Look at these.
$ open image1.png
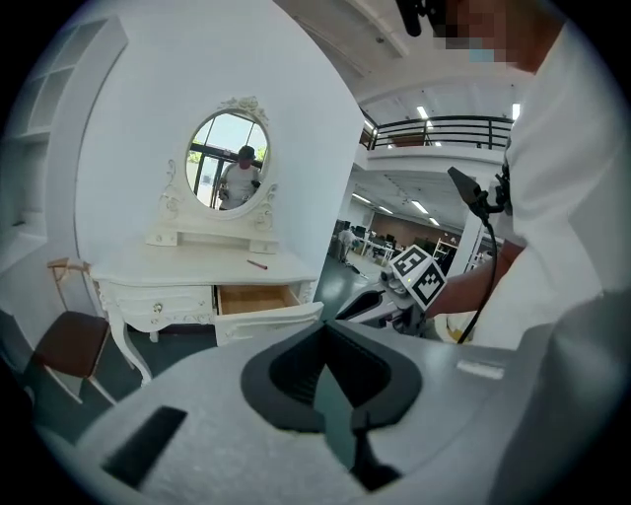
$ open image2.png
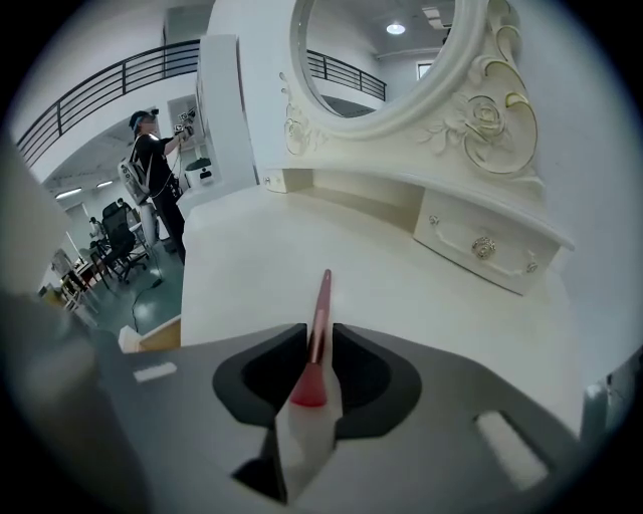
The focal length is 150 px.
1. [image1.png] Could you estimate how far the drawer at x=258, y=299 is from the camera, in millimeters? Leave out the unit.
711
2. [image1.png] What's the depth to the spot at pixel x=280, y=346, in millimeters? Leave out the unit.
59
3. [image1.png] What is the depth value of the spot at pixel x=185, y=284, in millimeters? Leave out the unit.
453
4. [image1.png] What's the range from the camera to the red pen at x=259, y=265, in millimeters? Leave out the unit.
779
